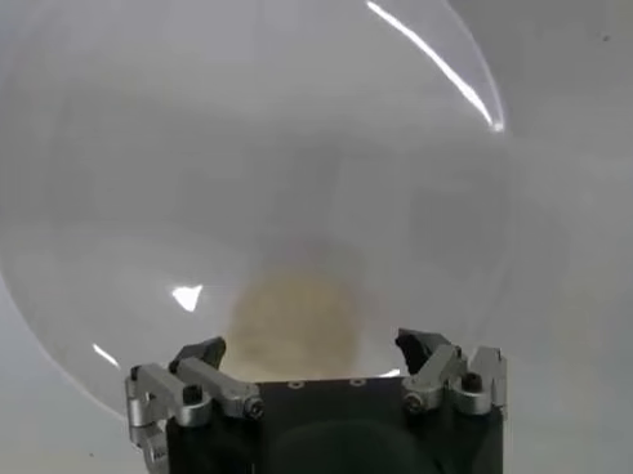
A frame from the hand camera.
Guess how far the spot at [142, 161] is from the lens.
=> 26.6 centimeters
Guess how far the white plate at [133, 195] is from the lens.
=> 26.5 centimeters
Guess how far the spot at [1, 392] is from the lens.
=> 25.6 centimeters
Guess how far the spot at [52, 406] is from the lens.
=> 26.0 centimeters
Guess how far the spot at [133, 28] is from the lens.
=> 25.7 centimeters
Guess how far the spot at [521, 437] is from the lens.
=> 30.8 centimeters
